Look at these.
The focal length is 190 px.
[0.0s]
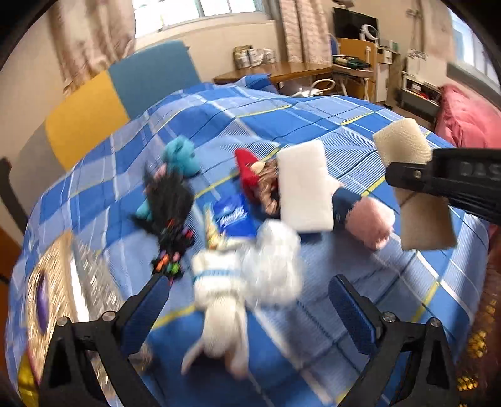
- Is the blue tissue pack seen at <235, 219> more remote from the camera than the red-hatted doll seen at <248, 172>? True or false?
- false
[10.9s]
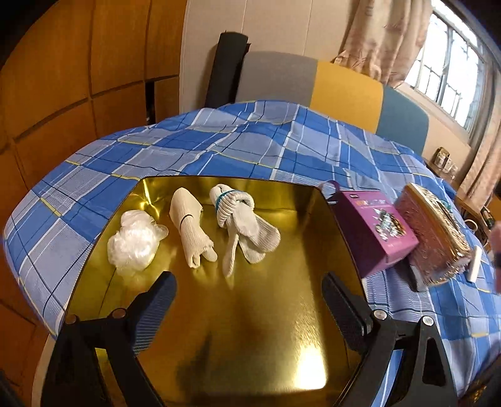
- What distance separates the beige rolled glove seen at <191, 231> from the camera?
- It's about 7.7 inches away.
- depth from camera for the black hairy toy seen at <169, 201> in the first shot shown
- The depth is 9.5 inches.
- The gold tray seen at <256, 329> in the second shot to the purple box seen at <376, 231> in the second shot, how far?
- My estimate is 7.2 inches.
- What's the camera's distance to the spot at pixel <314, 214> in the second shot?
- Somewhere near 10.9 inches.
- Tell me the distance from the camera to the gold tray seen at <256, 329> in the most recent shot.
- That's 6.7 inches.
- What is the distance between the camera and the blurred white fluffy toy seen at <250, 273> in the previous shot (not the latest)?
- Around 5.8 inches.
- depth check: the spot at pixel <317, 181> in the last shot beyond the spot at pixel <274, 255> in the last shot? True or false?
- true
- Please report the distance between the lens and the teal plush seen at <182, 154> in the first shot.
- About 11.1 inches from the camera.
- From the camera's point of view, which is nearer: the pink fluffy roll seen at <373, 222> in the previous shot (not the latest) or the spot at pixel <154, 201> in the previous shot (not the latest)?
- Closer: the pink fluffy roll seen at <373, 222> in the previous shot (not the latest)
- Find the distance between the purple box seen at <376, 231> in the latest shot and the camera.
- 8.0 inches.
